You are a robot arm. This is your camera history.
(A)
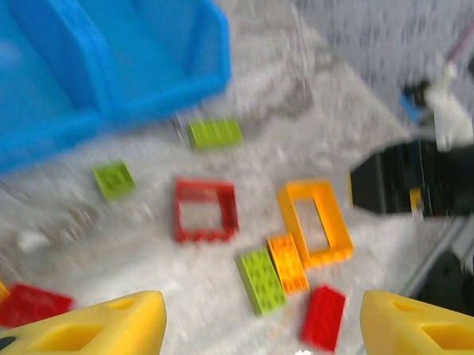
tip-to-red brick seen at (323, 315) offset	67 millimetres to the right, then 190 millimetres down, then 173 millimetres forward
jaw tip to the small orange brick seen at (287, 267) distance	257 millimetres
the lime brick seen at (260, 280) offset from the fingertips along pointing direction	186 millimetres
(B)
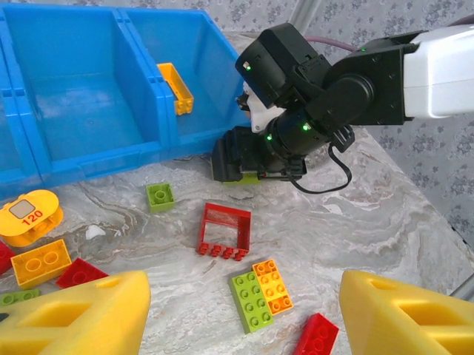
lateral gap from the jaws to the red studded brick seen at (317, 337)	87 millimetres to the right
